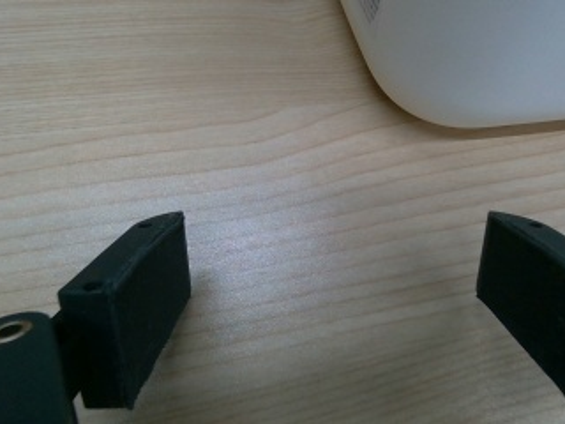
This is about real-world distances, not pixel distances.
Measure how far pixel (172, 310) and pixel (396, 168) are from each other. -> 0.083 meters.
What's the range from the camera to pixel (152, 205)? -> 0.118 meters.
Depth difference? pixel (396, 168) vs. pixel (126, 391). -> 0.060 meters.
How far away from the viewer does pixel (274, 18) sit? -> 0.161 meters.
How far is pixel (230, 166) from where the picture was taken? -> 0.125 meters.
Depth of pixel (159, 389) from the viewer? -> 0.095 meters.
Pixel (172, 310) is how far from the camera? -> 0.081 meters.
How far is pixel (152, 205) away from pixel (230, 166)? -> 0.027 meters.
